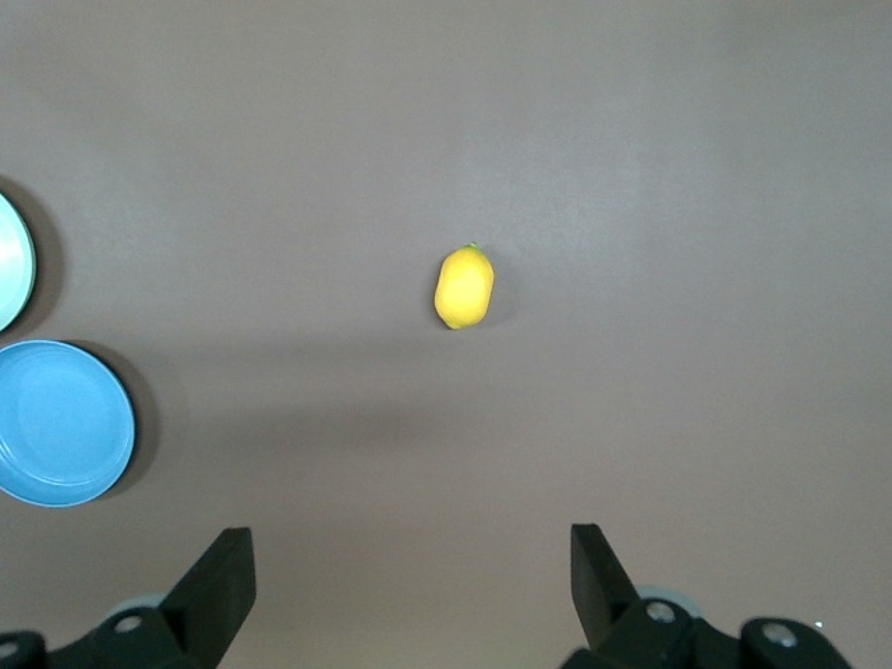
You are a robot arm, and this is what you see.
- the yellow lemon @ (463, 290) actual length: 90 mm
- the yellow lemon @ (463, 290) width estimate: 54 mm
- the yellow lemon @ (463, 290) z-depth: 555 mm
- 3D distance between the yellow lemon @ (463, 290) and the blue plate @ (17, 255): 505 mm
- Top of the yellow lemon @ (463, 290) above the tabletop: 55 mm
